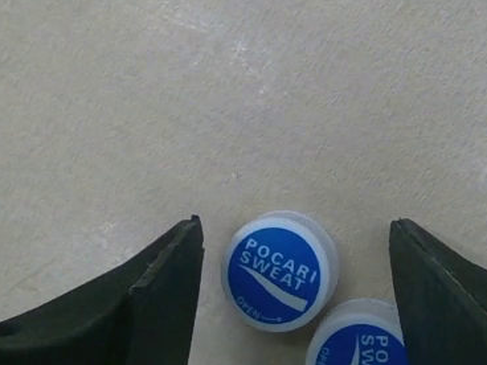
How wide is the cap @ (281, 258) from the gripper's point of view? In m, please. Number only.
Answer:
0.030
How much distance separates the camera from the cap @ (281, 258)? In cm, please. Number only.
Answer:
14.8
